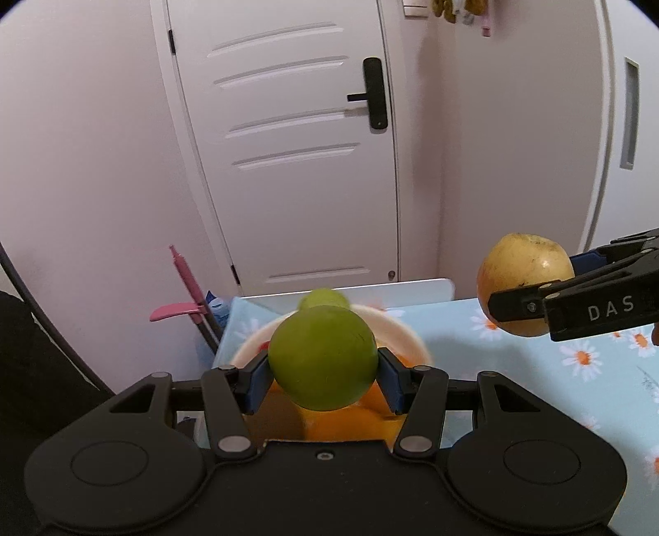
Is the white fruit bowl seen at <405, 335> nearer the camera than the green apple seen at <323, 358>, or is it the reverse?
the green apple

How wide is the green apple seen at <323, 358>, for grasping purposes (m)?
0.047 metres

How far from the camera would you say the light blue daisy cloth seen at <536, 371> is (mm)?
270 millimetres

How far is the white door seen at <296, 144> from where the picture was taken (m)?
1.067 metres

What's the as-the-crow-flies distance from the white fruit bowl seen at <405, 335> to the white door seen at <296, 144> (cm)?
97.6 centimetres

